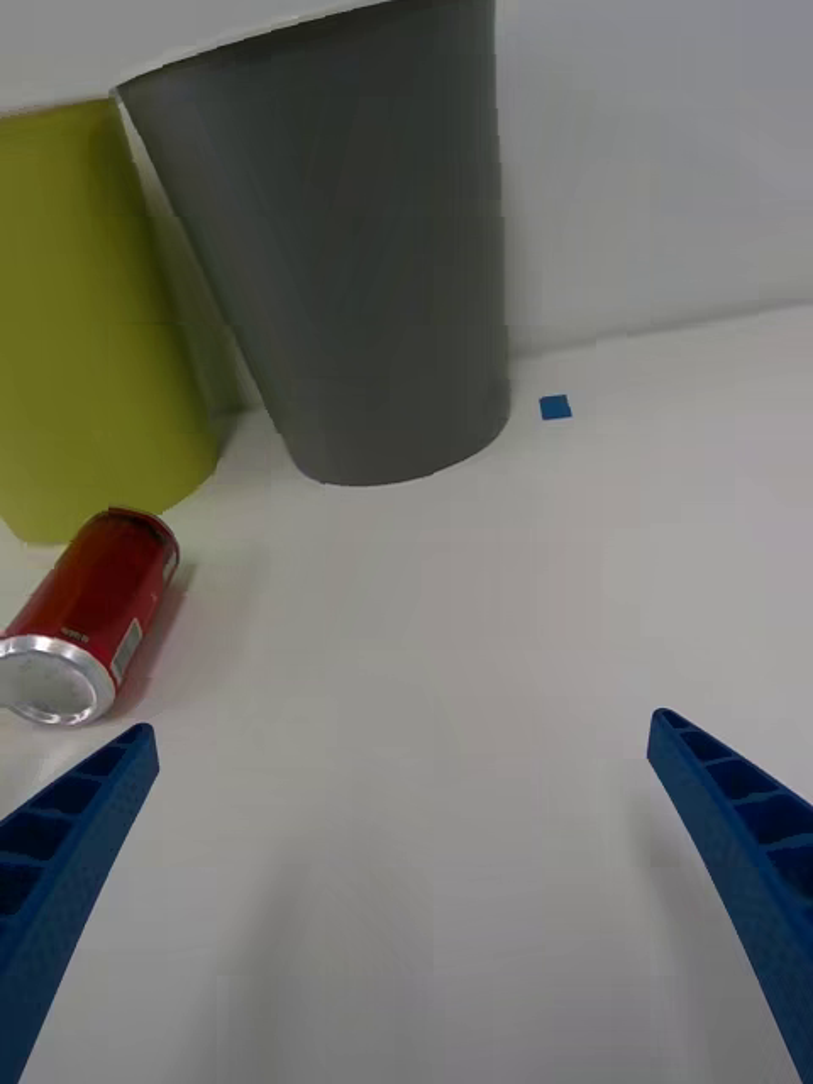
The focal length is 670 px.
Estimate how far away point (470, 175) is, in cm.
33.0
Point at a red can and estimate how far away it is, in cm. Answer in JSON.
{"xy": [87, 619], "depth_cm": 28.0}
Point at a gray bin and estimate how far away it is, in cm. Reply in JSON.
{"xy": [356, 256], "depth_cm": 32.5}
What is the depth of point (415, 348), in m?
0.362
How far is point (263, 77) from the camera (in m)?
0.273
